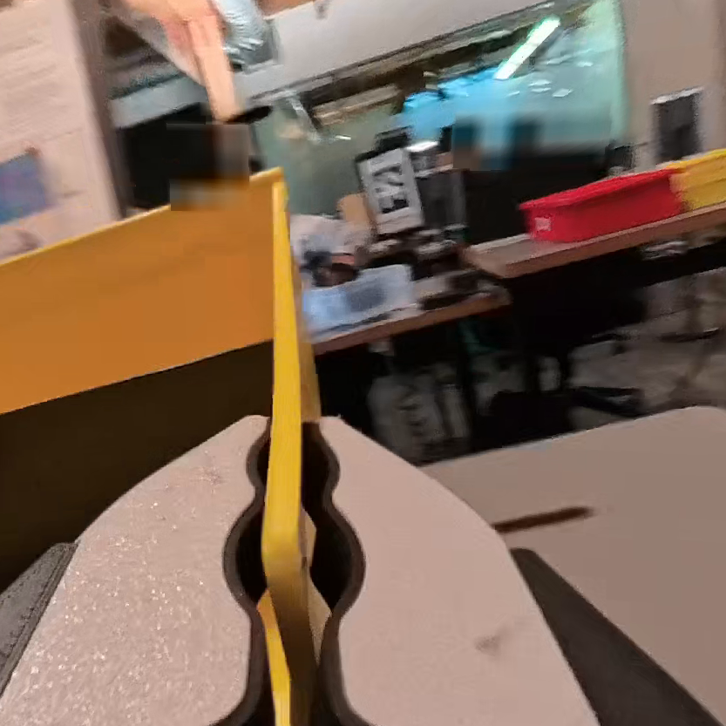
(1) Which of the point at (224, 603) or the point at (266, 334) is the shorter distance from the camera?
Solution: The point at (224, 603).
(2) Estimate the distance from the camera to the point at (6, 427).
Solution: Approx. 22.0 cm.
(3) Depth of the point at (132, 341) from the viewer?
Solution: Approx. 34.6 cm.
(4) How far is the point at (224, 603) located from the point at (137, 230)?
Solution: Approx. 28.2 cm.
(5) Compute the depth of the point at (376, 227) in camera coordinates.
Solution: Approx. 274.0 cm.
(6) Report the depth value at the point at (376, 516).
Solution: Approx. 9.8 cm.
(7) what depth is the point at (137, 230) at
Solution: Approx. 33.2 cm.
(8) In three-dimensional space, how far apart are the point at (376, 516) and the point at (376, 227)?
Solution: Approx. 268.6 cm.
